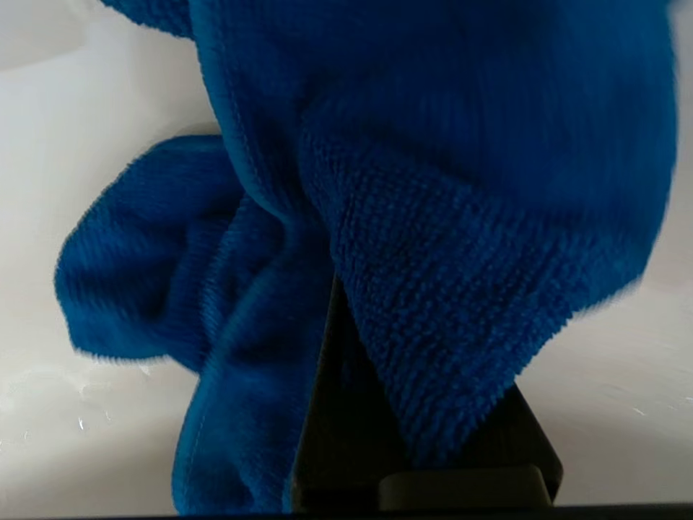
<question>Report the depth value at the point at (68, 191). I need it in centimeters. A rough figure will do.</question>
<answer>Approximately 15 cm.</answer>
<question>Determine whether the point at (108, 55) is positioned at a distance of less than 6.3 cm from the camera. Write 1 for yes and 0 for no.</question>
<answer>0</answer>
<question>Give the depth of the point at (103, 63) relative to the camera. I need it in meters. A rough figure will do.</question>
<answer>Approximately 0.14 m.</answer>
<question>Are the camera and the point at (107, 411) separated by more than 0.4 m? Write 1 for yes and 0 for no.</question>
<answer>0</answer>
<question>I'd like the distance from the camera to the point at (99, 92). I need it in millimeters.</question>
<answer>Approximately 140 mm.</answer>
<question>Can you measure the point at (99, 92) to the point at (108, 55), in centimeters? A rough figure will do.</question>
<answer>Approximately 1 cm.</answer>
